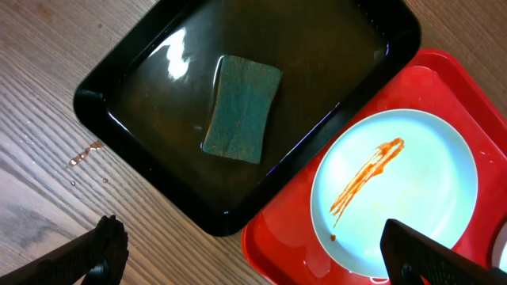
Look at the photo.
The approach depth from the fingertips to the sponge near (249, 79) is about 15.7 centimetres.
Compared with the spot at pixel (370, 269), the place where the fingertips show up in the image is higher.
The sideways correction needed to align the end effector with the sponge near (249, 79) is 0.4 centimetres left.
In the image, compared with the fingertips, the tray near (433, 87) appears higher.
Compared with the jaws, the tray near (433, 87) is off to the right.
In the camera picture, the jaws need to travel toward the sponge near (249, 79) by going up.
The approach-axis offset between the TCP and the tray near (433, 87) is 20.3 centimetres.
